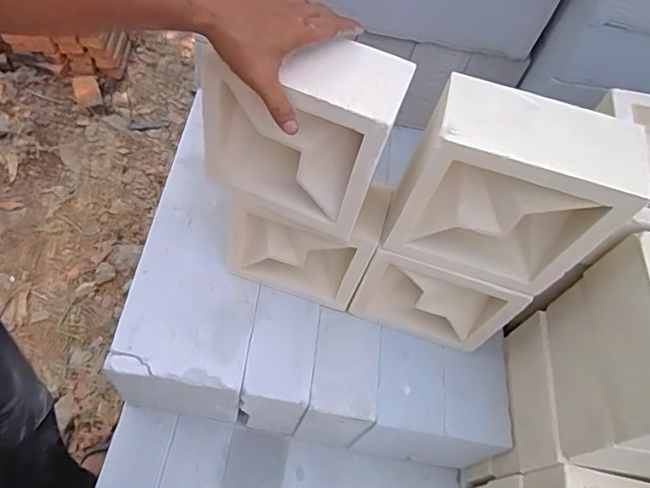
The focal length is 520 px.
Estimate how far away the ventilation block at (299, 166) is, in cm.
58.3
